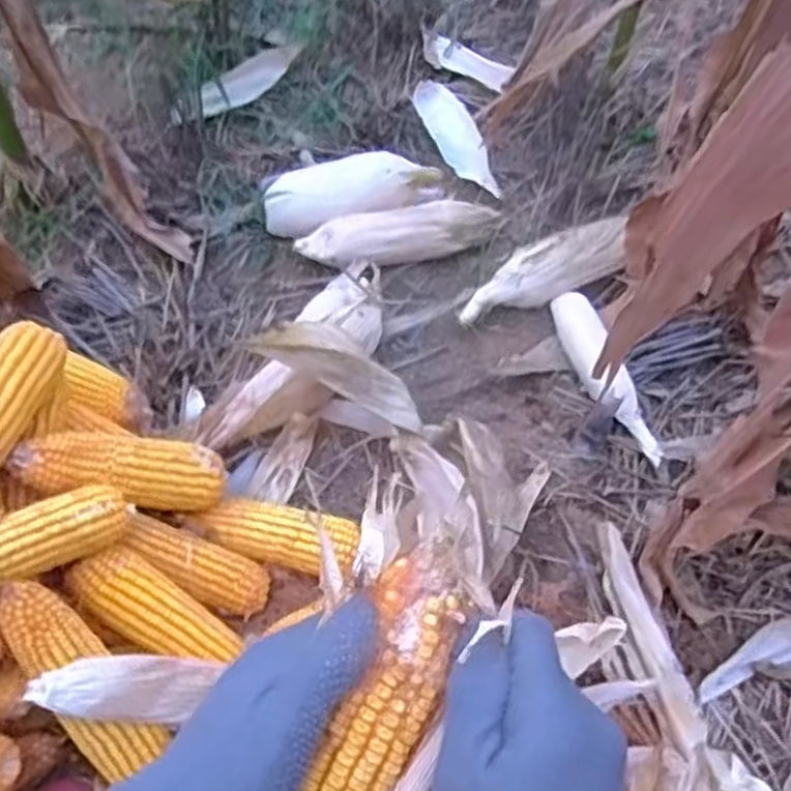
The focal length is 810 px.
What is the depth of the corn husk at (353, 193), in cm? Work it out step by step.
Edges: (265, 224), (442, 171)
Real size ≈ 24.1 cm
Size in the image = √((442 − 265)² + (224 − 171)²) = 185 px
Depth = focal length × real size / size in the image = 810 × 24.1 / 185 = 105.5 cm
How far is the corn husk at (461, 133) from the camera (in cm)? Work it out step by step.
Edges: (426, 80), (495, 197)
Real size ≈ 19.5 cm
Size in the image = √((495 − 426)² + (197 − 80)²) = 136 px
Depth = focal length × real size / size in the image = 810 × 19.5 / 136 = 116.1 cm
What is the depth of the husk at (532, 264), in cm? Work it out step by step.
Edges: (461, 311), (624, 240)
Real size ≈ 22.2 cm
Size in the image = √((624 − 461)² + (311 − 240)²) = 178 px
Depth = focal length × real size / size in the image = 810 × 22.2 / 178 = 101.0 cm
